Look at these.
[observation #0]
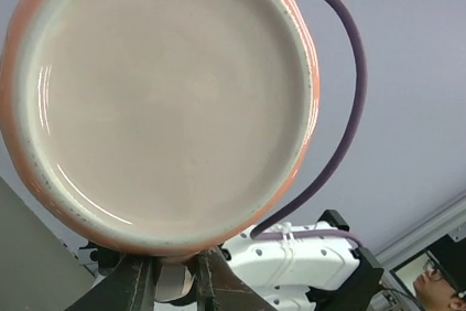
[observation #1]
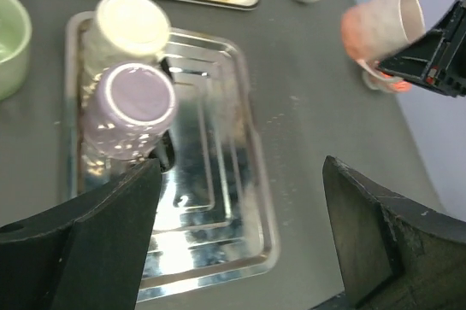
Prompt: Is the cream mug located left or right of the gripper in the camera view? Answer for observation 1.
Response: right

